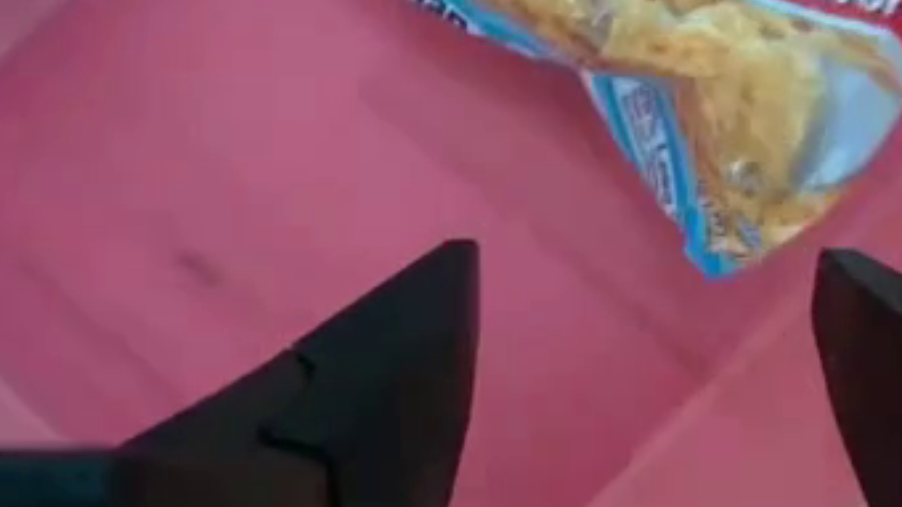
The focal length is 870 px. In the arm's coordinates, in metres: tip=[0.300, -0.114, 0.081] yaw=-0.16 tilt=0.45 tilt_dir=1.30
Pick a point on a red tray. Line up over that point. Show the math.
Red tray: pixel (107, 131)
Going straight down, the gripper lands at: (595, 252)
Error right in the picture: about -0.112 m
Error up in the picture: about 0.027 m
Picture right, in the arm's axes = (cos(yaw), sin(yaw)) = (cos(-0.16), sin(-0.16)) = (0.987, -0.159)
Picture up, in the arm's axes = (-sin(yaw), cos(yaw)) = (0.159, 0.987)
Move = error right * picture right + error up * picture up = -0.112 * (0.987, -0.159) + 0.027 * (0.159, 0.987) = (-0.106, 0.044) m
Target = tip + move = (0.300, -0.114) + (-0.106, 0.044) = (0.194, -0.070) m
Length of the move = sqrt((-0.106)^2 + 0.044^2) = 0.115 m
Lined up to begin with (within 0.02 m)? 0.115 >= 0.02, so no
